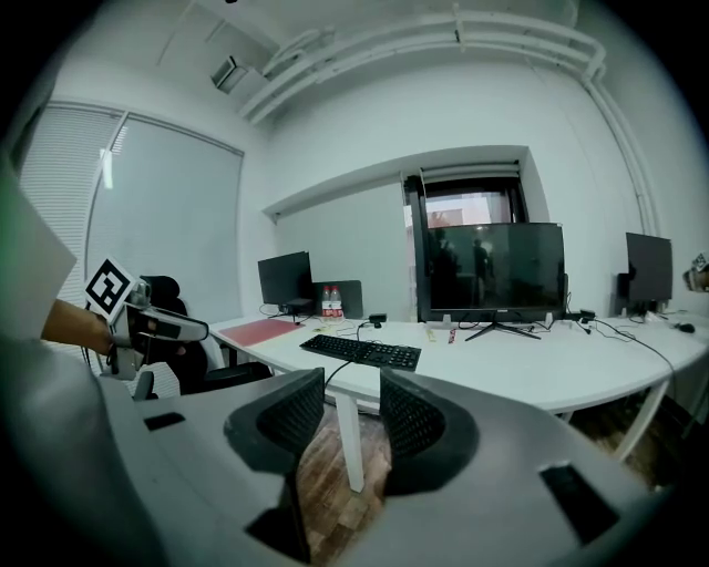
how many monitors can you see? there are three monitors.
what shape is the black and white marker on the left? it's a square, tilted like a diamond
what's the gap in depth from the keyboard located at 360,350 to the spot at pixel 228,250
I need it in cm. Depth difference is 65.8 centimeters.
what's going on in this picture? a gripper is pointed at a white office desk with screens, a keyboard and some cables on it, and someone's hand is holding another device with a square marker off to the left.
